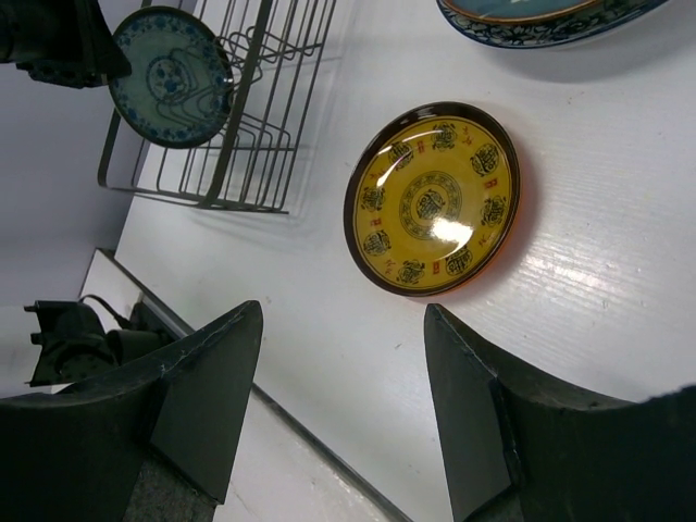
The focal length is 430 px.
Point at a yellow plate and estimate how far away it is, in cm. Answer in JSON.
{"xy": [431, 206], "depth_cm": 33.0}
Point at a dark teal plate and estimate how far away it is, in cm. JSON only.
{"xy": [172, 100], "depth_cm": 44.1}
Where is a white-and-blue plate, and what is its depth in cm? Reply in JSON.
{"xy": [588, 22], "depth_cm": 24.2}
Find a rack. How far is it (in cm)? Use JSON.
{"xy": [257, 151], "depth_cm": 48.8}
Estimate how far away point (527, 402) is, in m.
0.063
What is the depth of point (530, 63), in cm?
31.0
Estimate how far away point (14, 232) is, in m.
0.638
